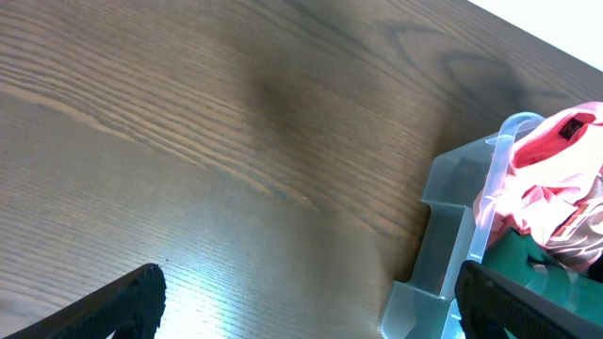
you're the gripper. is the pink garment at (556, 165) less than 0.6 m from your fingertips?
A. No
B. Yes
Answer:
B. Yes
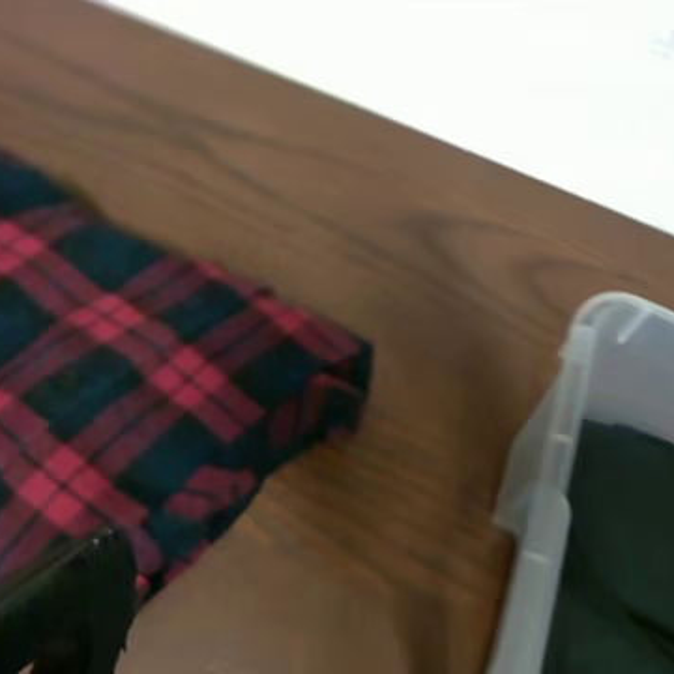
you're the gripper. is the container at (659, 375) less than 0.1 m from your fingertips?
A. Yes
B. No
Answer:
B. No
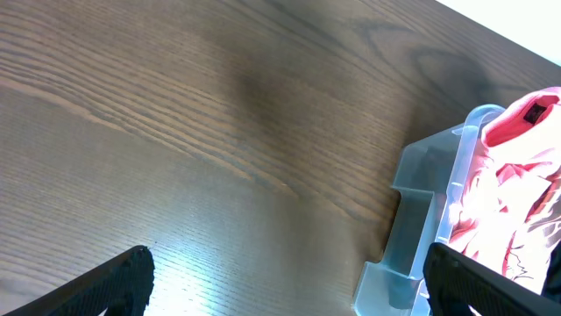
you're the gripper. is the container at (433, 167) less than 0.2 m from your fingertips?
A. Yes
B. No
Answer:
B. No
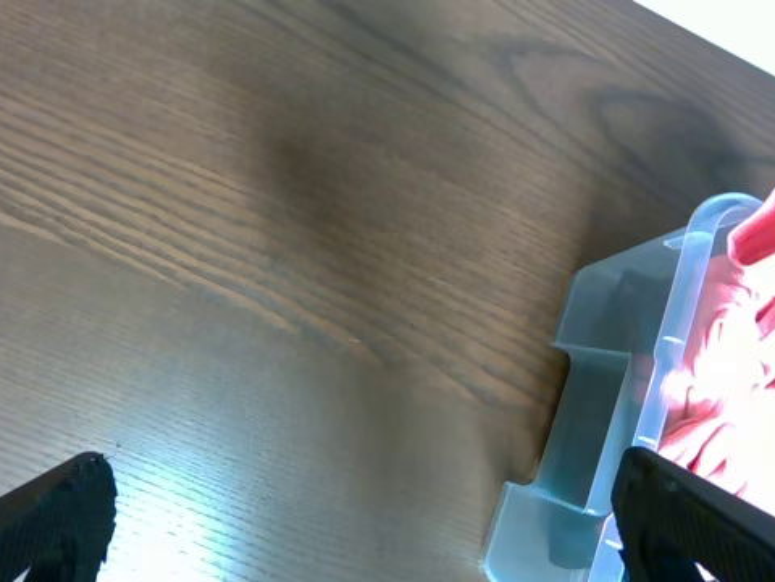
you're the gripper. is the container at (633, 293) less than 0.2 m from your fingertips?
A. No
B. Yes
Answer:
A. No
